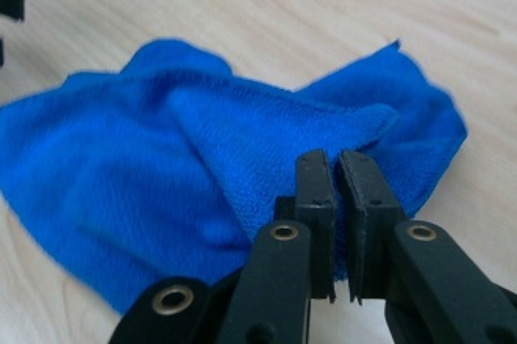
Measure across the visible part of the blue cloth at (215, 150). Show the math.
True size ~ 20.4 cm
Edge pixels: (19, 217), (425, 80)
Size in the image = sqrt((425 - 19)**2 + (217 - 80)**2) = 428 px
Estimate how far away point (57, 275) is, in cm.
16.2
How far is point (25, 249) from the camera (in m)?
0.170
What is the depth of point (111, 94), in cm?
16.9
